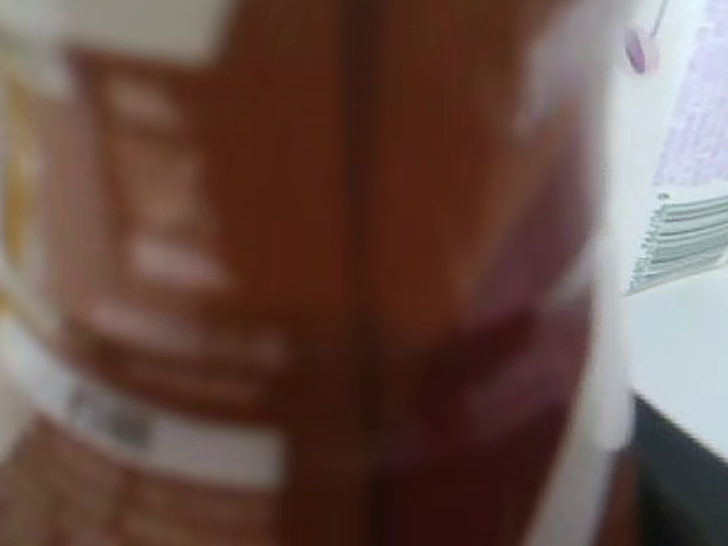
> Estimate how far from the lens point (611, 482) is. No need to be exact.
About 9 cm from the camera.
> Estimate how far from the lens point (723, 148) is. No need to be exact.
About 16 cm from the camera.
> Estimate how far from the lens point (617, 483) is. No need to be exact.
About 9 cm from the camera.
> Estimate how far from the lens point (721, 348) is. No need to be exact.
About 16 cm from the camera.
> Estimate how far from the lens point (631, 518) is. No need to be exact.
About 8 cm from the camera.
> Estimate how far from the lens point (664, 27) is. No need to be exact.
About 14 cm from the camera.
